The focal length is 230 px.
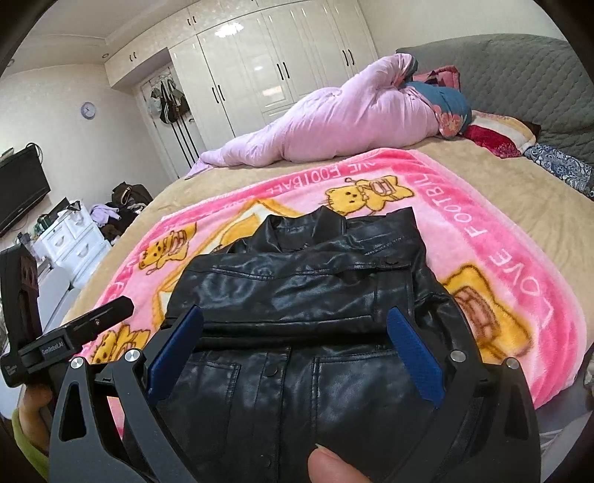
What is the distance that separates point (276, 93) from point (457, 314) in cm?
271.7

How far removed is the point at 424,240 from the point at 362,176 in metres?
0.32

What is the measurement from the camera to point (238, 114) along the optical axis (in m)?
2.30

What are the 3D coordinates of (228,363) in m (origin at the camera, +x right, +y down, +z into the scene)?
(-0.084, 0.150, 0.251)

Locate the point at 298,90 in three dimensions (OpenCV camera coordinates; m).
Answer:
(0.040, -1.755, 2.188)

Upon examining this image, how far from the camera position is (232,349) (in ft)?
0.90

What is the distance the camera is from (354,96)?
685 mm

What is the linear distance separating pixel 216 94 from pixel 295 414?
2.87 meters

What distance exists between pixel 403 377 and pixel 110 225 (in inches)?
82.44

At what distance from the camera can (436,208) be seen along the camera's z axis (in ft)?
1.29

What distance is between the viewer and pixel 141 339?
1.113 ft

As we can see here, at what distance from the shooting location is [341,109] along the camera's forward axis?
70.7 cm

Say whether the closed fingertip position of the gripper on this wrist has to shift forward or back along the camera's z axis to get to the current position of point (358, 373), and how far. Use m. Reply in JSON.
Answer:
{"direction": "forward", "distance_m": 0.070}

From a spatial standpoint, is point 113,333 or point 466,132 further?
point 466,132

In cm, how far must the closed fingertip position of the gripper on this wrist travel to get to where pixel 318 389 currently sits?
13.3

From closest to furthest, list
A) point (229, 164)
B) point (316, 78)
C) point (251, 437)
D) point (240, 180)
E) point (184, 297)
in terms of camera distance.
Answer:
1. point (251, 437)
2. point (184, 297)
3. point (240, 180)
4. point (229, 164)
5. point (316, 78)

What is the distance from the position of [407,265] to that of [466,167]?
0.55 meters

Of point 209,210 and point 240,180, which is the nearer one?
point 209,210

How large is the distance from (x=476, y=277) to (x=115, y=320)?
413 mm

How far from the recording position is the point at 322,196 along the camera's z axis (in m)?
0.58

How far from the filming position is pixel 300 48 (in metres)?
1.87

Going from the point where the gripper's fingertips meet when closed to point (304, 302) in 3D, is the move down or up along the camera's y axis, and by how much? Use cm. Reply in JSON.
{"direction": "down", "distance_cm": 3.5}

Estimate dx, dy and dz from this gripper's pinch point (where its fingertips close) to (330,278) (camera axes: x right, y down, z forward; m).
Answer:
(0.046, 0.008, 0.165)

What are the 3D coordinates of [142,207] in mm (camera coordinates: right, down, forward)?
(-1532, -365, 1897)

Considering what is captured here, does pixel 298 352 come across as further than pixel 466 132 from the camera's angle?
No

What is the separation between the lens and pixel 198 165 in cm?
161.6

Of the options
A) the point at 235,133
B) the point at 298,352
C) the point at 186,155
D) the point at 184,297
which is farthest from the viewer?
the point at 186,155
